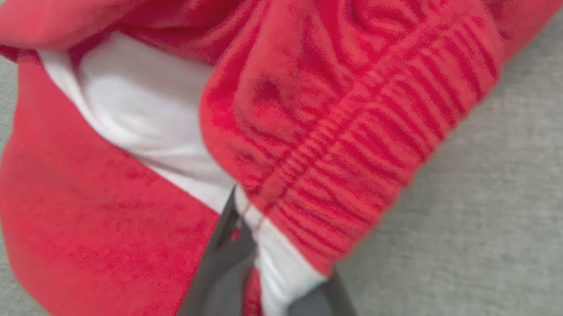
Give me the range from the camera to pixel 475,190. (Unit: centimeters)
Maybe 10 centimeters.

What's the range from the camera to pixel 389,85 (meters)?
0.07 meters from the camera.

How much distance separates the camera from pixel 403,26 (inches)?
3 inches from the camera.

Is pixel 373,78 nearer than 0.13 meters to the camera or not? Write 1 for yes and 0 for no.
1

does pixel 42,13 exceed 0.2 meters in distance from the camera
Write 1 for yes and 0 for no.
0

